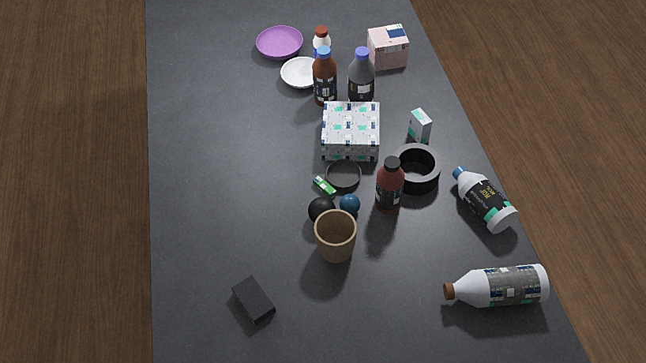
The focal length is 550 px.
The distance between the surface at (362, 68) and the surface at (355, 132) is 5.5 inches.
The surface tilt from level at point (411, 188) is 90 deg.
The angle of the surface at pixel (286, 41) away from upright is 89 deg.
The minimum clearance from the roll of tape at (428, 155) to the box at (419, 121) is 1.3 inches.
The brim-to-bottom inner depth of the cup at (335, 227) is 3.0 inches.
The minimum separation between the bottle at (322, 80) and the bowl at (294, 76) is 0.3 inches.
